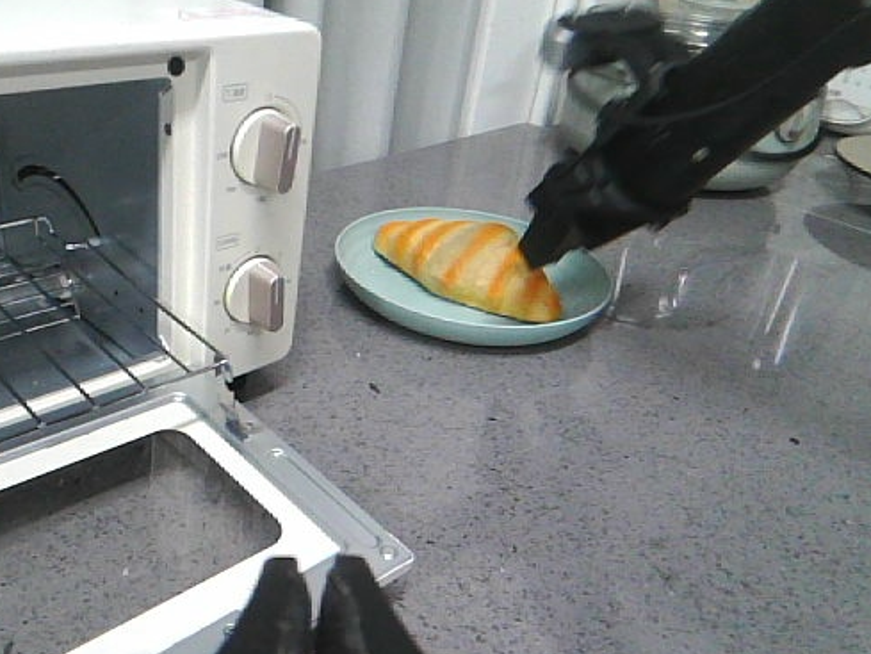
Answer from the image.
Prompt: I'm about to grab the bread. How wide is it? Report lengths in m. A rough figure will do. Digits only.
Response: 0.06

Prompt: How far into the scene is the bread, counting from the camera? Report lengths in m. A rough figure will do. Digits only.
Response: 0.60

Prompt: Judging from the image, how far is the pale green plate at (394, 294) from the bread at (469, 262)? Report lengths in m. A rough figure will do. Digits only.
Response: 0.06

